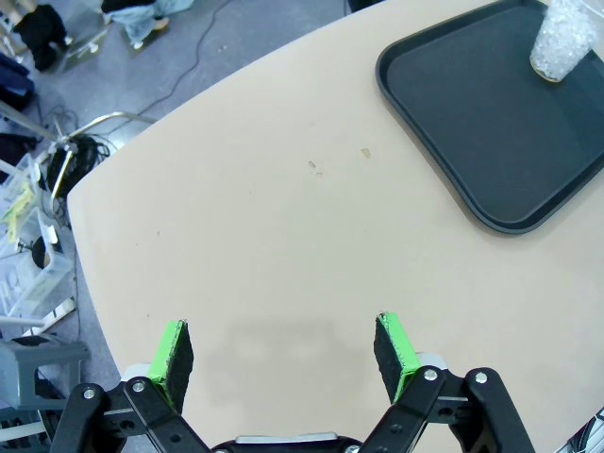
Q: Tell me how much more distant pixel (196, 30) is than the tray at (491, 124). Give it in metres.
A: 1.21m.
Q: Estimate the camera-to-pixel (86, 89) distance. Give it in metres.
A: 1.63m.
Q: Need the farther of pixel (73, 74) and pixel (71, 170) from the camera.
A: Pixel (73, 74).
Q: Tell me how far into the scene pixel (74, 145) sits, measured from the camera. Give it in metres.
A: 1.37m.
